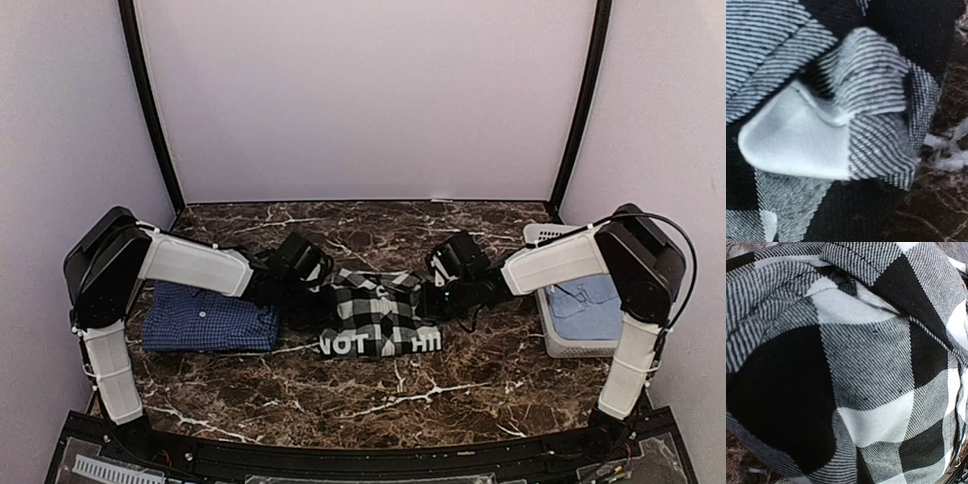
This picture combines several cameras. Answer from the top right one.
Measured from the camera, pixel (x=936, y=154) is 9.3 centimeters away.
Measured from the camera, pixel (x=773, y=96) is 6.1 centimeters away.
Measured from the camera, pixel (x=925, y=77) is 6.4 centimeters away.
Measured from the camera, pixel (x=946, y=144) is 9.2 centimeters away.
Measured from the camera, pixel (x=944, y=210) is 9.3 centimeters away.
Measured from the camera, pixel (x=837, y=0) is 5.9 centimeters away.
